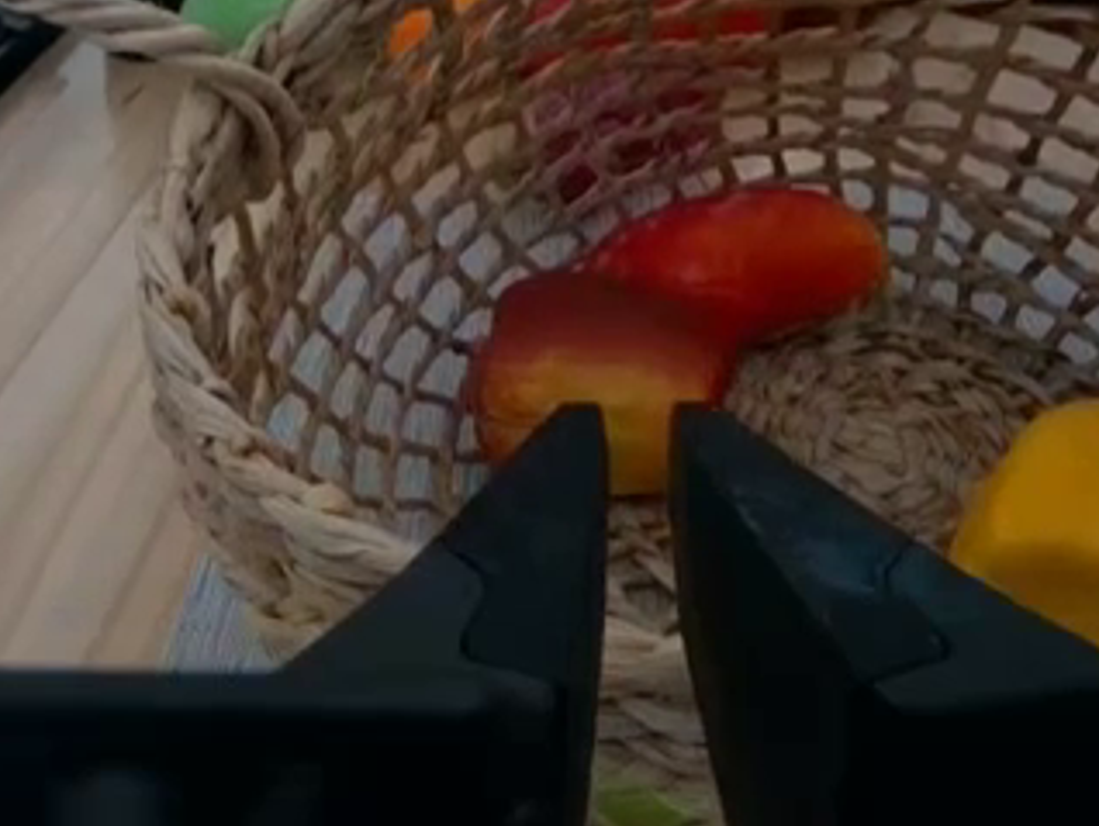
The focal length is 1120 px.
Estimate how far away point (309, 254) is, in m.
0.275
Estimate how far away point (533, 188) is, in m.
0.342
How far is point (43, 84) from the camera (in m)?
0.680
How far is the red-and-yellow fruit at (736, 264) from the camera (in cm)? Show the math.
Physical size ≈ 4.6 cm
Edge pixels: (713, 194), (762, 341)
Size in the image = sqrt((762 - 713)^2 + (341 - 194)^2) = 155 px
Depth = focal length * physical size / size in the image = 1120 * 4.6 / 155 = 33.2 cm
